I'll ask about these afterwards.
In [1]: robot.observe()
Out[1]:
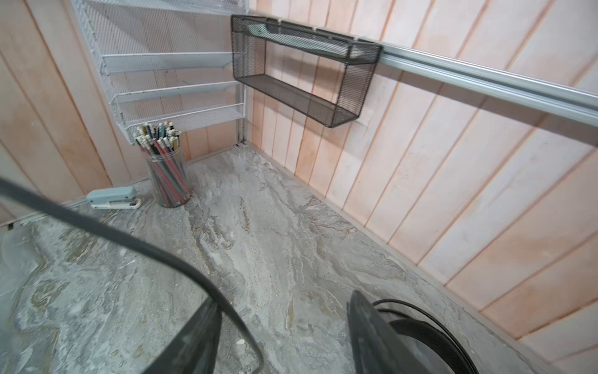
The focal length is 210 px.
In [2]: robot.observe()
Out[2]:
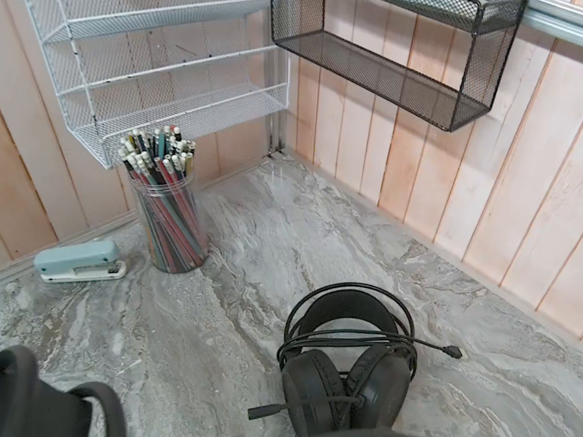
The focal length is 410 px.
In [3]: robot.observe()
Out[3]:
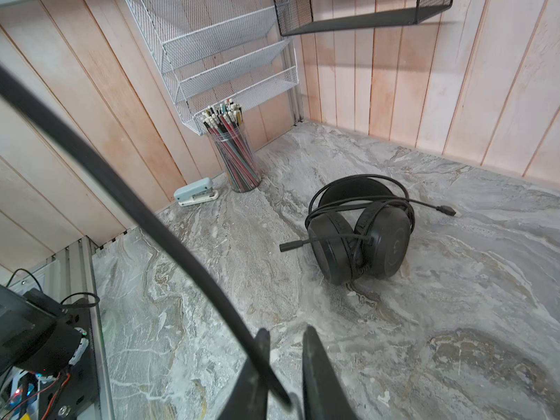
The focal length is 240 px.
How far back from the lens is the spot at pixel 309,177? 22.5 inches
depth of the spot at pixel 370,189 17.4 inches
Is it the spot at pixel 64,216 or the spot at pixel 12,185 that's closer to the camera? the spot at pixel 12,185
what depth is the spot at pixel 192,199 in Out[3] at 23.5 inches
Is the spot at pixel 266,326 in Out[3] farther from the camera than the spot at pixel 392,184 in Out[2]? nope
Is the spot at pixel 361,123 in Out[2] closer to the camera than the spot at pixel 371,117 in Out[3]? nope
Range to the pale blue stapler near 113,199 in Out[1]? 19.5 inches
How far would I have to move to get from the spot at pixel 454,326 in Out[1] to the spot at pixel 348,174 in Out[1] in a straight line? 14.5 inches
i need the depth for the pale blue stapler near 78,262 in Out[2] 24.7 inches
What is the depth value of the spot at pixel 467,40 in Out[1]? 13.4 inches
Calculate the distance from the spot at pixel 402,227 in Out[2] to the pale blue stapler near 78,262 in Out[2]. 20.6 inches
